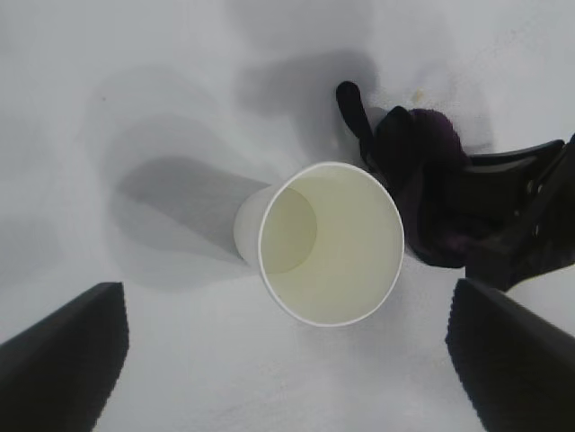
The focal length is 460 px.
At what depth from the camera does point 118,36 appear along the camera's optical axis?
0.783 feet

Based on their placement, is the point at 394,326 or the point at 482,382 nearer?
the point at 482,382

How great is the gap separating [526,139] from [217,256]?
24.8 cm

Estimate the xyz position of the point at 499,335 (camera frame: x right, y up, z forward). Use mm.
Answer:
(44, -28, 99)

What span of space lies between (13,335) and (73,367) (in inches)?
6.25

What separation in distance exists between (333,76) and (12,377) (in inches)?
9.73

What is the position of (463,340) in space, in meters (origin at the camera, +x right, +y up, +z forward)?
(0.042, -0.034, 0.117)

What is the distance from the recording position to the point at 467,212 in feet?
0.810

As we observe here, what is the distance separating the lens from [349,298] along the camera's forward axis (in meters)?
0.222

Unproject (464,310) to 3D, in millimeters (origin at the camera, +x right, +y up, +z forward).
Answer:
(42, -26, 116)

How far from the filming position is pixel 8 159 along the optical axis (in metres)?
0.221

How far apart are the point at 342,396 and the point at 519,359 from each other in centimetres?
22.2

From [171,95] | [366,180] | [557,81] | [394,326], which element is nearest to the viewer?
[366,180]

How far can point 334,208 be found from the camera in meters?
0.257

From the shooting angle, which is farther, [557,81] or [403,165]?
[557,81]

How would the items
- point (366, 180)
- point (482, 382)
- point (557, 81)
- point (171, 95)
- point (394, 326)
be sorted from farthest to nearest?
point (557, 81) > point (394, 326) > point (171, 95) > point (366, 180) > point (482, 382)

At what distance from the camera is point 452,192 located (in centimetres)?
25.3

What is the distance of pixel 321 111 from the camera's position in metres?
0.284

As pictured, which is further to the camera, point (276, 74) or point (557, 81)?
point (557, 81)

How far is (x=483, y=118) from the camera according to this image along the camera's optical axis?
0.335 meters

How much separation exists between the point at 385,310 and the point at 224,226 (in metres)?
0.123

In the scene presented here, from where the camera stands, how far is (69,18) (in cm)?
23.0

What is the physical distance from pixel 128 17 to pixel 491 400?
23.4 cm
